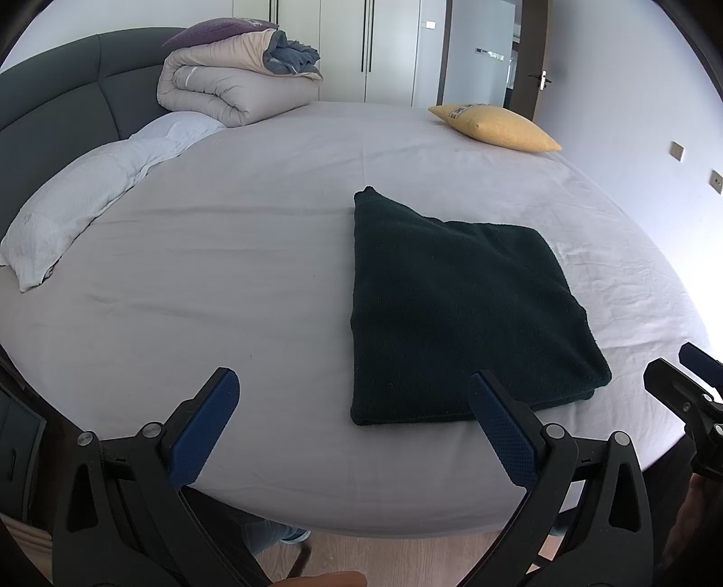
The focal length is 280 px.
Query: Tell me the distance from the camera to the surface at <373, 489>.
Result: 5.9in
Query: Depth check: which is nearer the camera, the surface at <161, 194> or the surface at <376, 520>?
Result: The surface at <376, 520>
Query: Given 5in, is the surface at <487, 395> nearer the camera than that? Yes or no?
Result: Yes
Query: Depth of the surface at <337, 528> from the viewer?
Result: 5.3in
